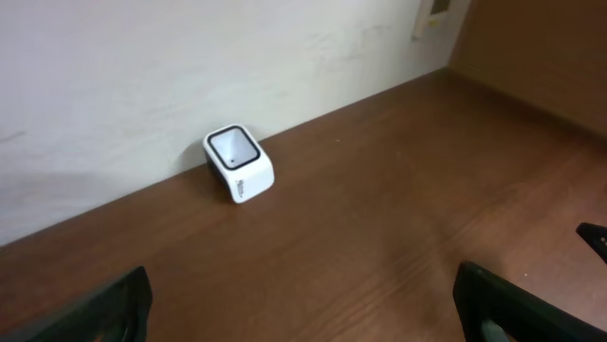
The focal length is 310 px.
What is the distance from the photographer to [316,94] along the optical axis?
2.395ft

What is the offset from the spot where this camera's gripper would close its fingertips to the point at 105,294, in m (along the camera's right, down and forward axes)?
(-0.048, -0.003, -0.020)

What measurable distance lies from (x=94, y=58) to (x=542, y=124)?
987mm

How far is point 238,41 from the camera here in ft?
1.753

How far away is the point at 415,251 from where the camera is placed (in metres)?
0.509

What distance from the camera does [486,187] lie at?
623 mm

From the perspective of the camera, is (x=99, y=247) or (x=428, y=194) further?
(x=428, y=194)

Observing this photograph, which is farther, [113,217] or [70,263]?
[113,217]

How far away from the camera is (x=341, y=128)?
75.1 centimetres

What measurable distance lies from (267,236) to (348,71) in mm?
458

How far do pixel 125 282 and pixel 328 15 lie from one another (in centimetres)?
64.6

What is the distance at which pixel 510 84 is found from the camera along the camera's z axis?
0.896 meters

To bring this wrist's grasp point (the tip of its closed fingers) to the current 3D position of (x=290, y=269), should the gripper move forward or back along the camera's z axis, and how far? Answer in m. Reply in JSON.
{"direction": "forward", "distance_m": 0.383}

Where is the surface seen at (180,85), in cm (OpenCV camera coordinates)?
(-20.9, -14.5, 51.8)

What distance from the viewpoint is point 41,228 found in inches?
20.23

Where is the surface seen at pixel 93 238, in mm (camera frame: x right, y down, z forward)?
(-349, 111, 504)

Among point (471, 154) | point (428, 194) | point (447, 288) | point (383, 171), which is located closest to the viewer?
point (447, 288)

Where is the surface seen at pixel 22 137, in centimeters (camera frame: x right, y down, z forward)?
(-39.3, -4.8, 42.5)

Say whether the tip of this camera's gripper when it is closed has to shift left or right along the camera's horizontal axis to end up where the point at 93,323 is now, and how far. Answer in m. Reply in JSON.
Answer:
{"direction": "left", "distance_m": 0.048}

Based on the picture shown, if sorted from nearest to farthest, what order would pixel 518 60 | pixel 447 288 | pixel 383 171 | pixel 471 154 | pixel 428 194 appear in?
pixel 447 288
pixel 428 194
pixel 383 171
pixel 471 154
pixel 518 60

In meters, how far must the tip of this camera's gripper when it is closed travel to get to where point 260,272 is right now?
0.402

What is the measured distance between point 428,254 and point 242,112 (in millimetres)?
436

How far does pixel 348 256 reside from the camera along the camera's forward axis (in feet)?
1.637

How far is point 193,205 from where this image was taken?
0.563 meters

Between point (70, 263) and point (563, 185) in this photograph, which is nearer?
point (70, 263)

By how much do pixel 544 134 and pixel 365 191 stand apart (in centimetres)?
53.0

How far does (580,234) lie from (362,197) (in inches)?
12.64
